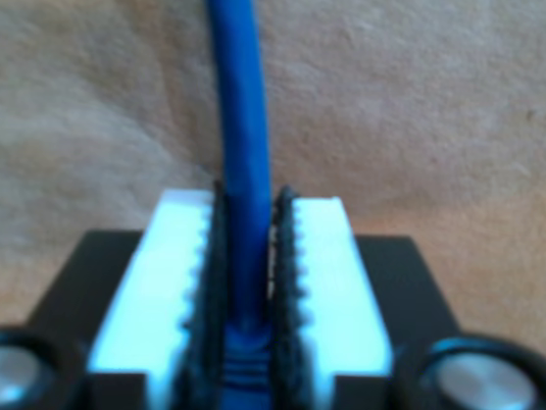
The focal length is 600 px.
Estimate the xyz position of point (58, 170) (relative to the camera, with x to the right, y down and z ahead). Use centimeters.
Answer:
(-3.7, -0.6, 10.3)

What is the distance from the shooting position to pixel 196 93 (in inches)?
3.99

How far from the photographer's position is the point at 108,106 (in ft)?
0.330

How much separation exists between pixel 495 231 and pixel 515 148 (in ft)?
0.052

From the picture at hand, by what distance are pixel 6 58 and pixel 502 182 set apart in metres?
0.088

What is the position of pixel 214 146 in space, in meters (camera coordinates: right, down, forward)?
(-0.010, -0.010, 0.105)

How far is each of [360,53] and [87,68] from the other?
0.045 metres

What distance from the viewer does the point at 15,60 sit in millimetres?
97

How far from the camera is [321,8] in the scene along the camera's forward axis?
0.322ft

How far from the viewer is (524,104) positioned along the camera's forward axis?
0.107 meters

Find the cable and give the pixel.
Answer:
[240, 124]

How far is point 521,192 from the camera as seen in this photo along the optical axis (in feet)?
0.366

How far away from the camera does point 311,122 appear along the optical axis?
103 millimetres

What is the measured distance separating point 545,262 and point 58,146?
0.092m

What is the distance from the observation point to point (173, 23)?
0.321 feet
